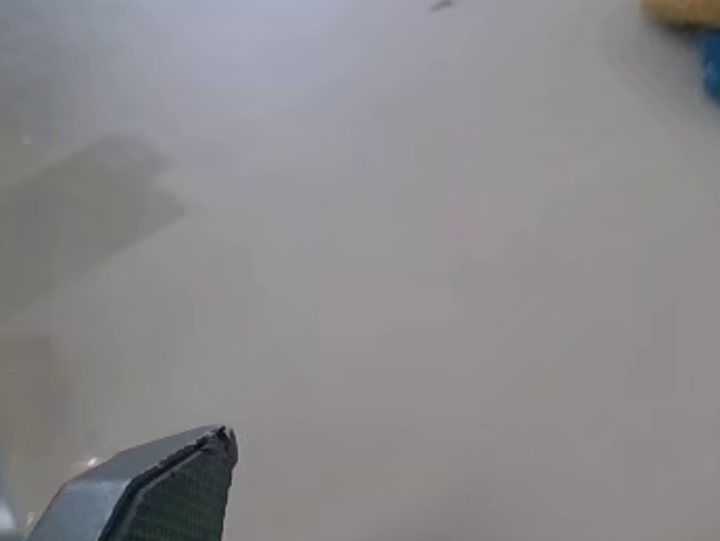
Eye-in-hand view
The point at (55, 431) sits 19.3 cm from the camera.
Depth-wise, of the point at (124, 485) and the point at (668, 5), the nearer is the point at (124, 485).
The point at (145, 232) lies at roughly 23.9 cm from the camera.
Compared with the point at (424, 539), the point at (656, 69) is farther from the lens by 10.2 cm.
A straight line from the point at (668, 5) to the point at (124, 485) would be 22.0 cm long.
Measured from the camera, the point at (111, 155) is 27.0 cm away.
